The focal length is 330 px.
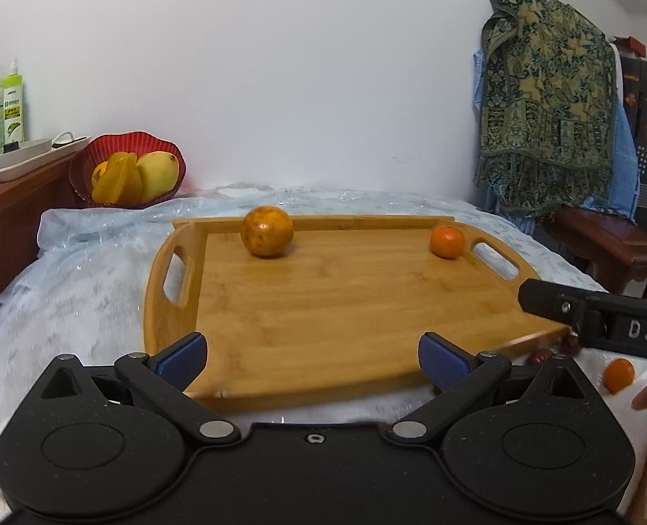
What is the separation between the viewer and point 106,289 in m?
0.28

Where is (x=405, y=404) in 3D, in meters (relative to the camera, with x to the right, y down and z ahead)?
(0.055, 0.095, 0.201)

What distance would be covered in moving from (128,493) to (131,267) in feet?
1.07

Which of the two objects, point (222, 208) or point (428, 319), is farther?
point (222, 208)

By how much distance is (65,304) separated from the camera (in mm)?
253

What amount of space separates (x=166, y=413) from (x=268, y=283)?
0.24 meters

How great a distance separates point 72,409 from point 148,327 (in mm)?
152

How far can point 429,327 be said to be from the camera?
0.27m

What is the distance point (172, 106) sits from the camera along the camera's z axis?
1.936ft

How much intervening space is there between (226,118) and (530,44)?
77.5cm

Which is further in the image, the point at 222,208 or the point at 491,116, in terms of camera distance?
the point at 491,116

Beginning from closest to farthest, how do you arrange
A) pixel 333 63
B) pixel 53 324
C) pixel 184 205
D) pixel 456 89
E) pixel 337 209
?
pixel 53 324, pixel 184 205, pixel 337 209, pixel 333 63, pixel 456 89

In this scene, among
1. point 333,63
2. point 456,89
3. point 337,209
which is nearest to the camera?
point 337,209

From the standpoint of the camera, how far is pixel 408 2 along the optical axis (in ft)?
1.88

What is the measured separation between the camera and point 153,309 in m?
0.21

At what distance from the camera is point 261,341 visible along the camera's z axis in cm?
23.6

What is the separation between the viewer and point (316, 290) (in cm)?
30.1

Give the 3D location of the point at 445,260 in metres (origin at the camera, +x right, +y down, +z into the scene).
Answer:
(0.146, -0.001, 0.375)

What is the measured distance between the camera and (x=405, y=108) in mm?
703

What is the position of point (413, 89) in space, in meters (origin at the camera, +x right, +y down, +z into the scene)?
(0.216, -0.409, 0.684)

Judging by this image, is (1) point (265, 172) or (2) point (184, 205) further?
(1) point (265, 172)

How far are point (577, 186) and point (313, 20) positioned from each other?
83.3 cm

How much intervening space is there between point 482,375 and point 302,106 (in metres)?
0.69
